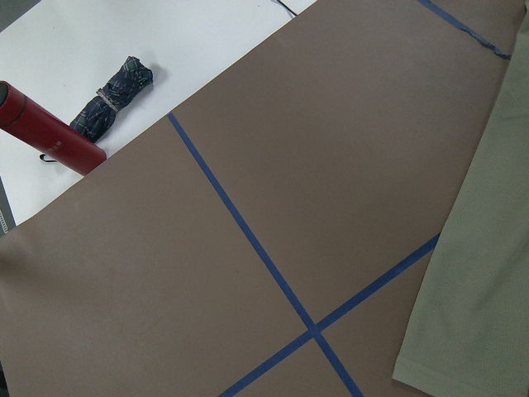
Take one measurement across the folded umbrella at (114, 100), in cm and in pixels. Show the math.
Physical size ≈ 6.0 cm
Endpoints: (100, 88), (122, 108)
Size in the image = sqrt((122 - 100)^2 + (108 - 88)^2) = 30 px
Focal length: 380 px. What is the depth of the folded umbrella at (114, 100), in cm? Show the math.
Distance from the camera = focal length * physical size / size in the image = 380 * 6.0 / 30 = 76.0 cm
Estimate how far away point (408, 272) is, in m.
0.44
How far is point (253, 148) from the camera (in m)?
0.55
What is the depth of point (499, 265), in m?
0.41
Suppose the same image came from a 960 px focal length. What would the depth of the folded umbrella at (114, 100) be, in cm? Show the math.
Distance from the camera = focal length * physical size / size in the image = 960 * 6.0 / 30 = 192.0 cm
